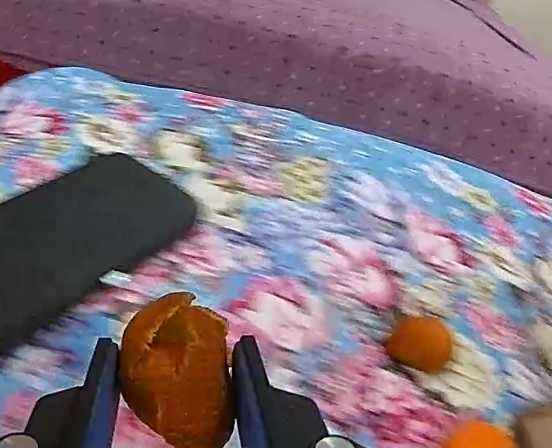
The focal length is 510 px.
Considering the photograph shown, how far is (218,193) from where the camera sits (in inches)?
12.77

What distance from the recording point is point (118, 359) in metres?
0.106

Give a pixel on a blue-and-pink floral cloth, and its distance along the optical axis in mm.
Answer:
[257, 231], 306 mm

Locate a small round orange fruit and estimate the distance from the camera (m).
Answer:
(420, 343), 0.252 m

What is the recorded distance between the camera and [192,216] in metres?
0.287

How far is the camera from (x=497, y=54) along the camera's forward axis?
43.27 inches

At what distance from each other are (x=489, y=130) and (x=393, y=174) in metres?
0.657

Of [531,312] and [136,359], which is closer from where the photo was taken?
[136,359]

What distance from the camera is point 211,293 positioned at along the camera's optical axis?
260 millimetres

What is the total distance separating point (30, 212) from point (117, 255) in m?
0.055

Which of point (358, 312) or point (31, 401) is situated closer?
point (31, 401)

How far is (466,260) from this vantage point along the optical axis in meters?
0.338

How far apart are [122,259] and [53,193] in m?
0.060

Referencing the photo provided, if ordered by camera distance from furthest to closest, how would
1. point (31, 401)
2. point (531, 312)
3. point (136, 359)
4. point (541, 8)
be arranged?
1. point (541, 8)
2. point (531, 312)
3. point (31, 401)
4. point (136, 359)

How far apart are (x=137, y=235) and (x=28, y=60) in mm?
856

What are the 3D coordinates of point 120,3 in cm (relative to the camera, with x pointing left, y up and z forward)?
(27.7, 41.7, 86.4)

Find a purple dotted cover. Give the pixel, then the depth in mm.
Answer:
(257, 16), 891 mm

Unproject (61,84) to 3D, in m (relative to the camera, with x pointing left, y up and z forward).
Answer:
(0.176, 0.119, 0.392)

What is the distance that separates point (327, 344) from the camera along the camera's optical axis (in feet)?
0.837

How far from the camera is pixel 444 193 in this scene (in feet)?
1.277

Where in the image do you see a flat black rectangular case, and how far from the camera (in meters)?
(54,248), 0.235 meters
